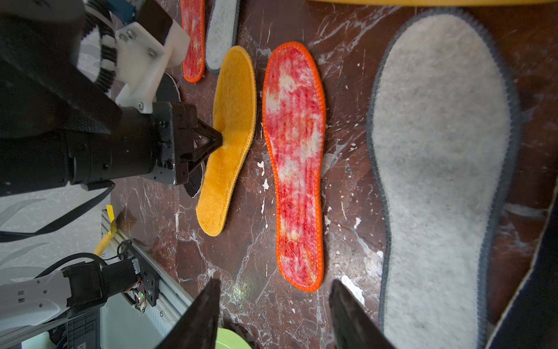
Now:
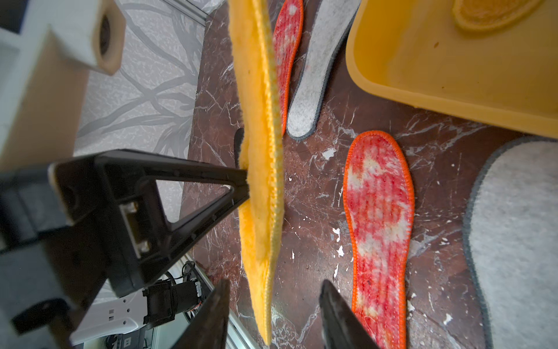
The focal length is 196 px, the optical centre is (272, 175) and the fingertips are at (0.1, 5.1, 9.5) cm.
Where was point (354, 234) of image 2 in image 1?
[275, 160]
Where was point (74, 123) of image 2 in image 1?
out of view
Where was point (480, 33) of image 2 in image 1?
out of view
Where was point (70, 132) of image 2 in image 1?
out of view
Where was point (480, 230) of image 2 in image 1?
[380, 124]
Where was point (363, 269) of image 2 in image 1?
[284, 194]
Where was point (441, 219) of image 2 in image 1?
[349, 124]
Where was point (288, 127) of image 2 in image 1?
[207, 60]
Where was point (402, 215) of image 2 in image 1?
[315, 126]
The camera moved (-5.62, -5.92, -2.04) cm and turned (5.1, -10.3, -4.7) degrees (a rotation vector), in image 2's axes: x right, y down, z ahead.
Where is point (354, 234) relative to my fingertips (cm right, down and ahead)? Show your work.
Match in image 1: (275, 160)
Lens distortion: small, but non-square pixels can throw off triangulation
Estimated depth ≈ 23.4 cm
Right of the camera ≈ 9.9 cm
Down from the camera ≈ 6.5 cm
From the fingertips = (right, down, depth) − fingertips = (9.9, 6.5, 23.4) − (0.1, 5.1, 9.5) = (9.8, 1.4, 13.9) cm
Between the fingers? no
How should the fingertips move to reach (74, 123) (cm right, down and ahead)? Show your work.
Match in image 1: out of view, so can't triangulate
Estimated depth ≈ 9.7 cm
Right of the camera ≈ -9.8 cm
Down from the camera ≈ -2.4 cm
From the fingertips = (right, down, depth) − fingertips = (-9.8, -2.4, 9.7) − (0.1, 5.1, 9.5) = (-9.9, -7.5, 0.2) cm
Between the fingers? no
